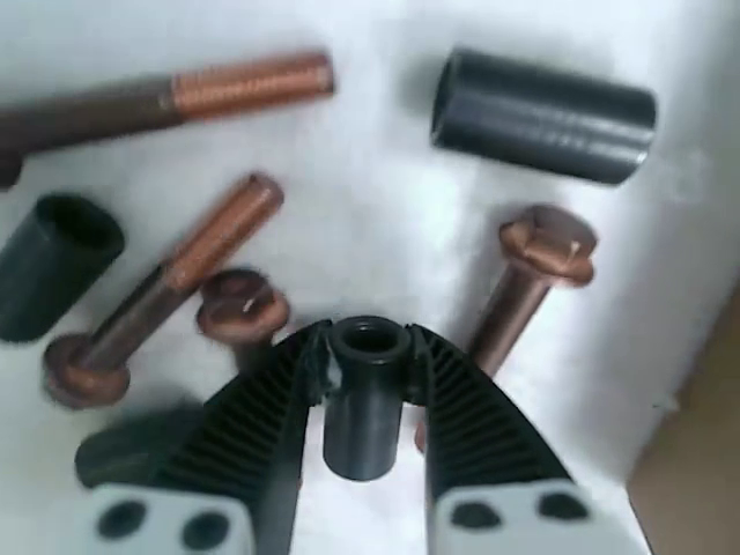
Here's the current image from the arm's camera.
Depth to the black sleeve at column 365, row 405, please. About 12.2 centimetres.
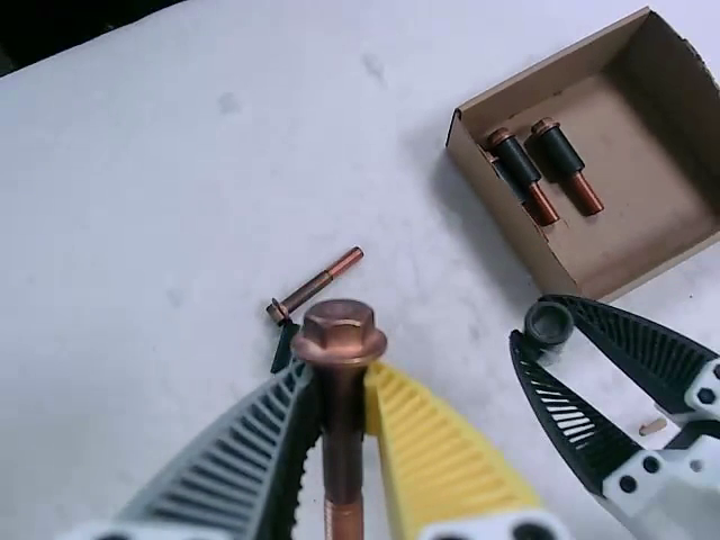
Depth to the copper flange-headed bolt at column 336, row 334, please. About 11.7 centimetres.
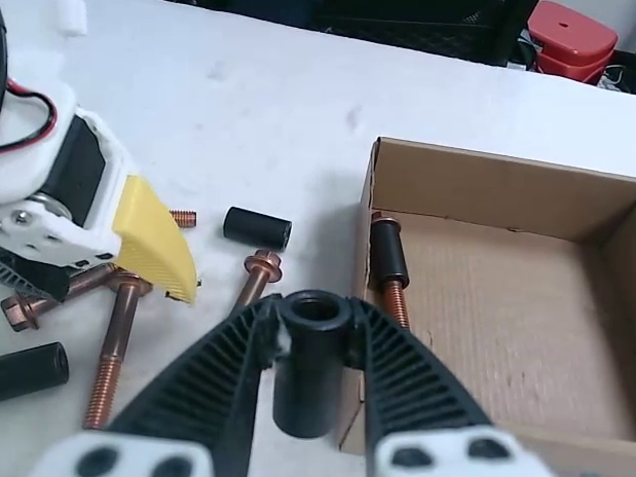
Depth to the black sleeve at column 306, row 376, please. About 12.2 centimetres.
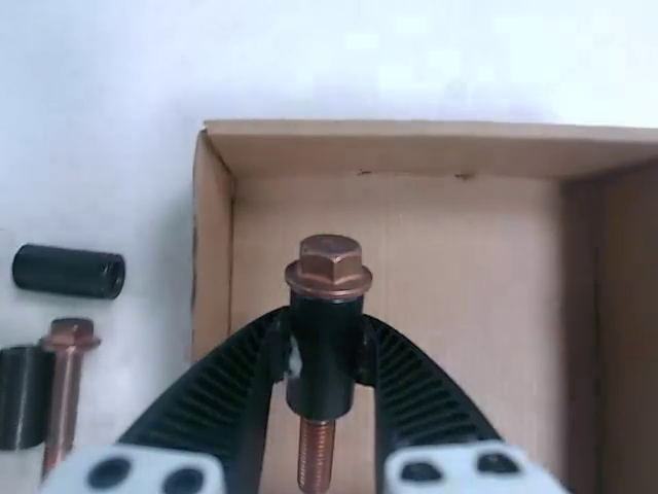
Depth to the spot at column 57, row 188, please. About 18.4 centimetres.
